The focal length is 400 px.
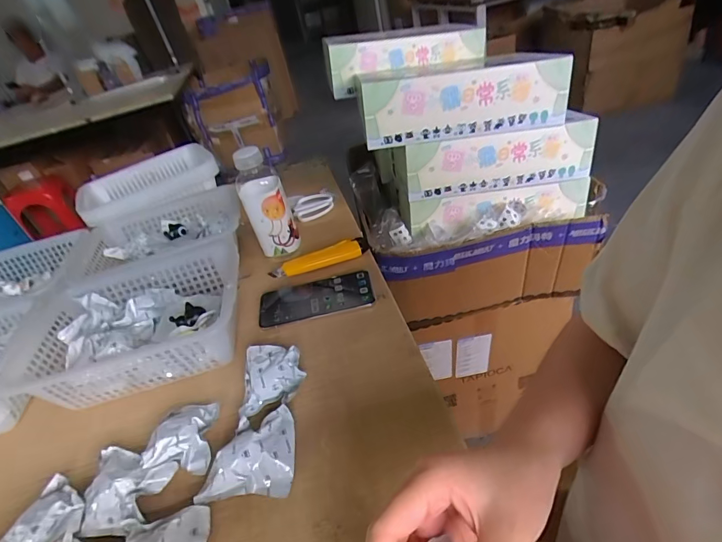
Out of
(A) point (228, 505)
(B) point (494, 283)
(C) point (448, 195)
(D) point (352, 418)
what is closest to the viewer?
(A) point (228, 505)

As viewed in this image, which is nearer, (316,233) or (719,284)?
(719,284)

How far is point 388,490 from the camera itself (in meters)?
0.353

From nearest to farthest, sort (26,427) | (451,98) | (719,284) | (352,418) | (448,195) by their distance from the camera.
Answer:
(719,284) → (352,418) → (26,427) → (451,98) → (448,195)

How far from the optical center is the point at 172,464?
0.391 metres

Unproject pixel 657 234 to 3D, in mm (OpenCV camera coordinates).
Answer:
(204, -25, 274)

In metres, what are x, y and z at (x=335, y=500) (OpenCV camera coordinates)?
(-0.023, 0.202, 0.349)

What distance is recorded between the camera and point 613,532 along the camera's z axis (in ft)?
0.898

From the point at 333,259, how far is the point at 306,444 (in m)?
0.297

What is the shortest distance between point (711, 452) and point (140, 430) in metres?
0.513

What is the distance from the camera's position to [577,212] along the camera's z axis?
2.313ft

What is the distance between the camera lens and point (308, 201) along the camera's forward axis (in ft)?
2.654

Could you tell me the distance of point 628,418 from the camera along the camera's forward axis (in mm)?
263

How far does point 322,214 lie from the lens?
769mm

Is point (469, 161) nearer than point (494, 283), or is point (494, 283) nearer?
point (469, 161)

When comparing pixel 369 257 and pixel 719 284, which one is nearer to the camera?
pixel 719 284

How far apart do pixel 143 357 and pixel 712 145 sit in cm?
52.0

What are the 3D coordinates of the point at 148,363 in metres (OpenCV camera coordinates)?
(-0.243, 0.106, 0.454)

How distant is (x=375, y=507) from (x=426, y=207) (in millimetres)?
474

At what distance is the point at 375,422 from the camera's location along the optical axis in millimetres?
407

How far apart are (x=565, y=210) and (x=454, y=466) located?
0.615 m

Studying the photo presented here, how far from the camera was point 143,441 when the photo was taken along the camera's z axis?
454mm

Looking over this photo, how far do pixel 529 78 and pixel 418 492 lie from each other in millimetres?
595
